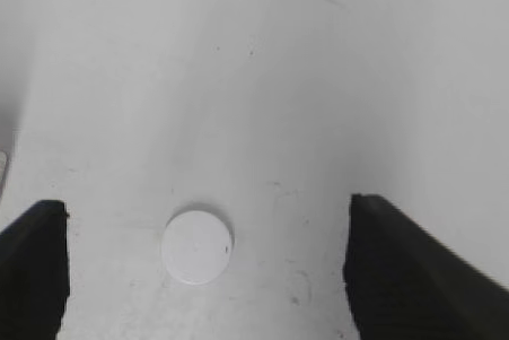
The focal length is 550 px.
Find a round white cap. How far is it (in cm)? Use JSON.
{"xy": [196, 244], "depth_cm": 30.6}
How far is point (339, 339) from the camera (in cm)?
29.8
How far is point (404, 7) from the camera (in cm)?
32.8
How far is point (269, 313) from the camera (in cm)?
30.1
